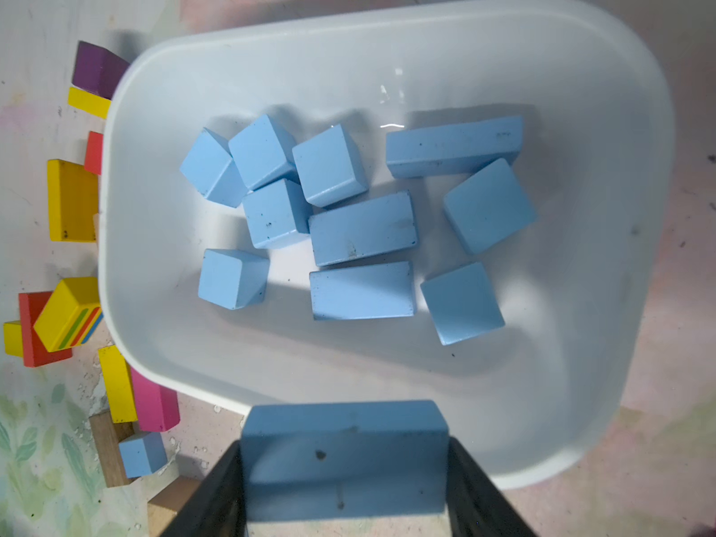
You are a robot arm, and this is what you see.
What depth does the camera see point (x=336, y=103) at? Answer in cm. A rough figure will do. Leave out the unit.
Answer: 17
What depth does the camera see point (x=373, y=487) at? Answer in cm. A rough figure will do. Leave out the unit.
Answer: 8
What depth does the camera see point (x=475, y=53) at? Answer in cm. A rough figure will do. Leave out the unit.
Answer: 12
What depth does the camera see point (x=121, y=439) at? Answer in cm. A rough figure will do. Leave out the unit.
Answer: 24
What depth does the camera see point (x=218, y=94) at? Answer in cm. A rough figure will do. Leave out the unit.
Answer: 17
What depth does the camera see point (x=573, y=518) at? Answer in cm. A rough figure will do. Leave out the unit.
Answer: 17
